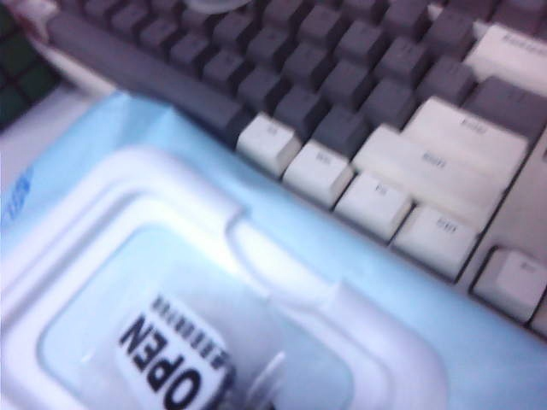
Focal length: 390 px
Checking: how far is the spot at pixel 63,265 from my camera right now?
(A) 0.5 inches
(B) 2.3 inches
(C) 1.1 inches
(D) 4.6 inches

D

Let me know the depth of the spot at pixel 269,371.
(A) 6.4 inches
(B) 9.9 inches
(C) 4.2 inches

C

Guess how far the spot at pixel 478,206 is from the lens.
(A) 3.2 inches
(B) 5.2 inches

B

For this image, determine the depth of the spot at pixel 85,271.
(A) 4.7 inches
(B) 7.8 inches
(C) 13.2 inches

A

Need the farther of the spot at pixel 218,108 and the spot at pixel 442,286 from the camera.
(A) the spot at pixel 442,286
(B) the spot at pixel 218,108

B

